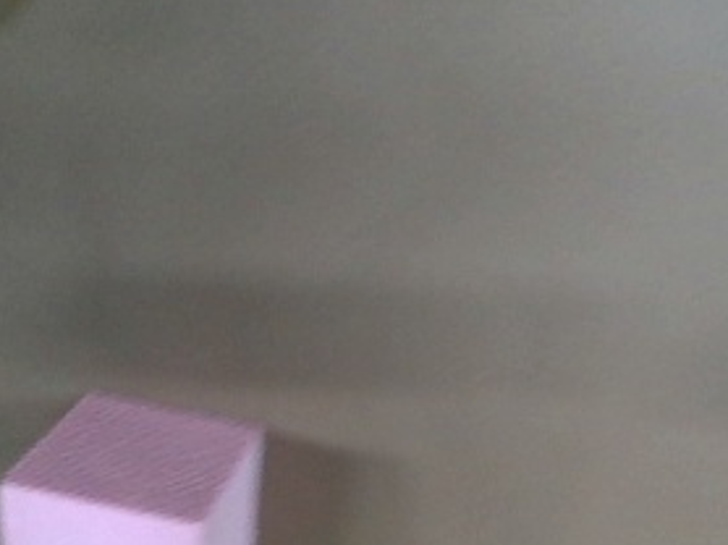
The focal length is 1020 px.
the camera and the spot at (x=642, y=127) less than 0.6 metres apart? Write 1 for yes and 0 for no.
1
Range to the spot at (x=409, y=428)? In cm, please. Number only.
32.3
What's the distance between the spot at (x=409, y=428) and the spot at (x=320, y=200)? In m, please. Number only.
0.079
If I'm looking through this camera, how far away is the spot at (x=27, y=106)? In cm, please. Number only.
30.7
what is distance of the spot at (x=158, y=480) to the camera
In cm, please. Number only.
29.5
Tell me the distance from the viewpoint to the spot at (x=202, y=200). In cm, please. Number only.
30.8
